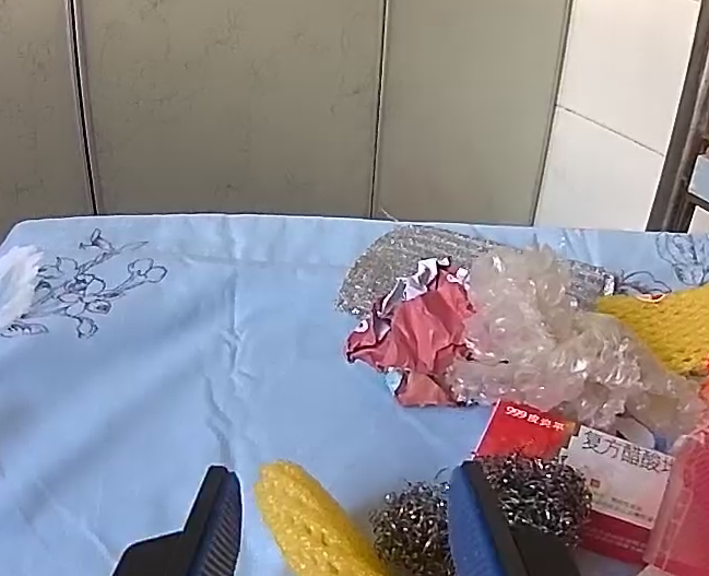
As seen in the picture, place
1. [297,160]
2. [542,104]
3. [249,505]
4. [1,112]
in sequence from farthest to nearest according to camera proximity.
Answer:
1. [542,104]
2. [297,160]
3. [1,112]
4. [249,505]

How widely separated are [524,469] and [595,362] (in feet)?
0.175

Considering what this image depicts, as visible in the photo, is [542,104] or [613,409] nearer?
[613,409]

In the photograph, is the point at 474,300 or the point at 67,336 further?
the point at 67,336

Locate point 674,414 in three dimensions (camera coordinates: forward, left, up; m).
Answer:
(0.237, -0.124, -0.048)

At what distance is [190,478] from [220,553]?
5.68 inches

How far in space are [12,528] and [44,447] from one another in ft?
0.129

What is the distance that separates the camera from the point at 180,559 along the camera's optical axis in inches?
3.55

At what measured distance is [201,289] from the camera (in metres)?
0.321

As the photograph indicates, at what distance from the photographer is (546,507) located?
0.185 m

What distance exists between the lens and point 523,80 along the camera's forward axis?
102.2cm

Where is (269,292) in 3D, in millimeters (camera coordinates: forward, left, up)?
(329, 42, -2)

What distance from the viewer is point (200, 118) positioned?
0.753 metres

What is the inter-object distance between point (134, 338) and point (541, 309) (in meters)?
0.177

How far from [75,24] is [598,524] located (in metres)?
0.649

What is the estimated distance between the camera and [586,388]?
0.233m

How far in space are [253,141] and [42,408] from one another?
0.603 metres

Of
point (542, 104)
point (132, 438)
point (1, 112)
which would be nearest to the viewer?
point (132, 438)

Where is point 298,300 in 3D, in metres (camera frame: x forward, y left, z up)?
(0.327, 0.027, -0.006)

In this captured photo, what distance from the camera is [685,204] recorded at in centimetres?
52.3

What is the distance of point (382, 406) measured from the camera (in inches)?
10.89

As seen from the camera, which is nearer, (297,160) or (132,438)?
(132,438)

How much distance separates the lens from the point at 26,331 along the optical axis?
0.280m
